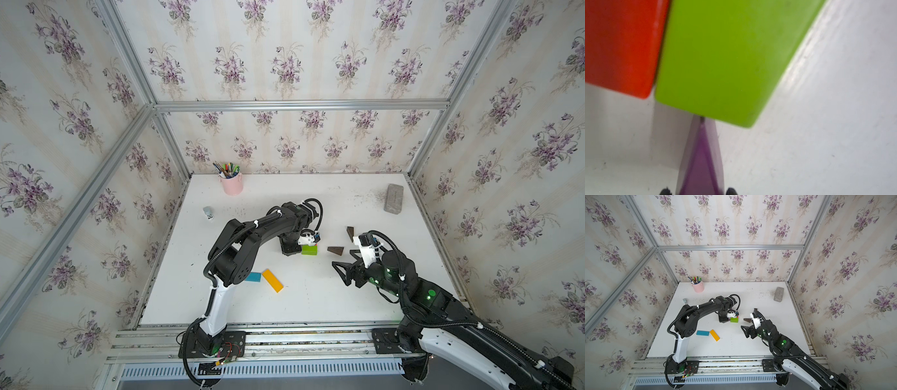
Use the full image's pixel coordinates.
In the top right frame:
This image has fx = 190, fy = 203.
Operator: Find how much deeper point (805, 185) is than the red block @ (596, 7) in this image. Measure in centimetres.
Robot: Depth difference is 9.3 centimeters.
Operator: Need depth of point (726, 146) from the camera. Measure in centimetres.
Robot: The camera is 10.1 centimeters from point (726, 146).
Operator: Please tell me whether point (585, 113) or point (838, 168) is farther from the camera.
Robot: I'd go with point (838, 168).
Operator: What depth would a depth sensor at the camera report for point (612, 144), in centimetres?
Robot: About 9.1 centimeters from the camera.
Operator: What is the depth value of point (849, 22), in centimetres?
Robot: Roughly 7.4 centimeters.
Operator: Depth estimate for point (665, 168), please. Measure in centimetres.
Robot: Estimated at 10.6 centimeters.
